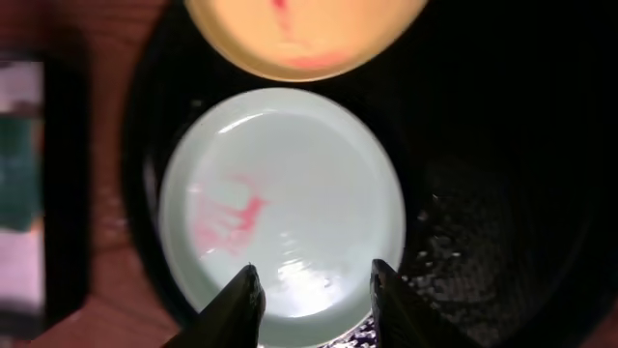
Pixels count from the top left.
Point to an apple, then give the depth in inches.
I can't see the apple here.
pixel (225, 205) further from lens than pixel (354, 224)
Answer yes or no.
yes
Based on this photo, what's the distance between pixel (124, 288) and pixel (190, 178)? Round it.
around 5 inches
